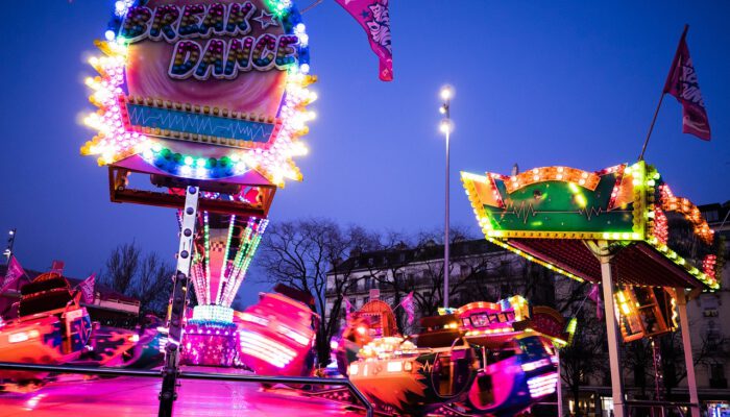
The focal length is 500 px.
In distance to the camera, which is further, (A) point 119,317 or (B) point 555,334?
(A) point 119,317

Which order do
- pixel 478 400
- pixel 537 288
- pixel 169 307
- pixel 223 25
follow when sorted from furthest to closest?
pixel 537 288 → pixel 478 400 → pixel 223 25 → pixel 169 307

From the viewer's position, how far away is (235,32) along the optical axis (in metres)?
7.31

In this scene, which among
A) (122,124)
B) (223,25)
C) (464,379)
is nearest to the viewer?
(122,124)

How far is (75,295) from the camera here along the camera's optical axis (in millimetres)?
8852

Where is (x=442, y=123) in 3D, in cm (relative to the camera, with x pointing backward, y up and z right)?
(-2047, 345, 315)

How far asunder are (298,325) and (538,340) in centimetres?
533

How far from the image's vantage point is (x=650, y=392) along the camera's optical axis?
41031 millimetres

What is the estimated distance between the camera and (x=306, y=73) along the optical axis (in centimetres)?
765

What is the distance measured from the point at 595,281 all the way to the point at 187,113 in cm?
1238

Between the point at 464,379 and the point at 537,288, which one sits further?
the point at 537,288

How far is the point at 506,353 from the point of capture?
1081cm

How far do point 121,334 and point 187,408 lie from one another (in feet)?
17.0

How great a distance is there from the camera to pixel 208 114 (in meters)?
6.47

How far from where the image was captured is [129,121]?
614cm

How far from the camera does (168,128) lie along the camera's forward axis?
20.3 feet

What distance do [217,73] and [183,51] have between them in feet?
1.83

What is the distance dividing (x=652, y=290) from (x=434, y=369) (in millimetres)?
7957

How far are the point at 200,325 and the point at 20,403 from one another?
11057 mm

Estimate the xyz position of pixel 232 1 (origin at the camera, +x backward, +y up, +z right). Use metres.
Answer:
(-7.64, 3.14, -2.02)

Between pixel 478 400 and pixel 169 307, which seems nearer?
pixel 169 307

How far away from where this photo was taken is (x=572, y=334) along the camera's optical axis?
1457 cm

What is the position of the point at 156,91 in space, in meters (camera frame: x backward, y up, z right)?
(-6.59, 1.53, -2.72)
